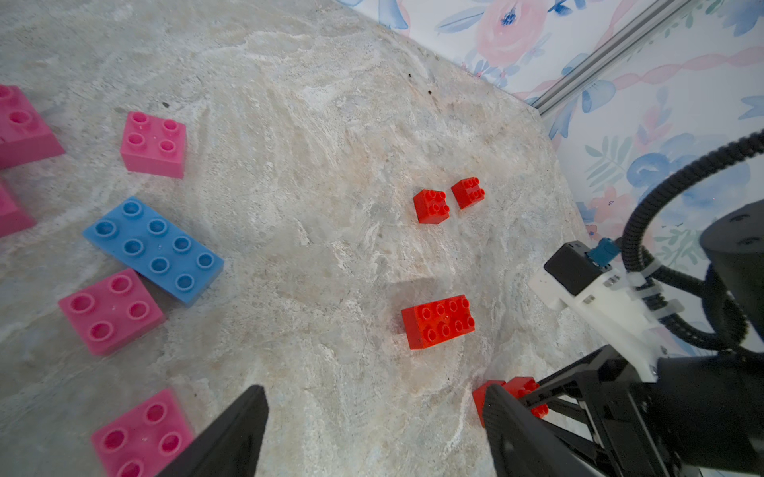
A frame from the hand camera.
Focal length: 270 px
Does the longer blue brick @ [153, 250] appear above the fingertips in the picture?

Yes.

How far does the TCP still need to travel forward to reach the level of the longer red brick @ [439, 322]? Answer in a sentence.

Projected onto the approach axis, the distance from the fingertips to the longer red brick @ [439, 322] comes to 11.1 centimeters.

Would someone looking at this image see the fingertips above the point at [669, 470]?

Yes.

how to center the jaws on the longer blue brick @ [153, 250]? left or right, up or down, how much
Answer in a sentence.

The in-plane displacement between the gripper axis and the longer blue brick @ [153, 250] amounts to 13.2 centimeters left and 1.3 centimeters up.

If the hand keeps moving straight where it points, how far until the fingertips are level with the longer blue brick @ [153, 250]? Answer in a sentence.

Along where the gripper points, the separation between its tips and the longer blue brick @ [153, 250] is 7.8 centimeters.

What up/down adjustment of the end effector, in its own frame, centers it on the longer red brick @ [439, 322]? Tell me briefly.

You'd move 7.0 centimeters down.

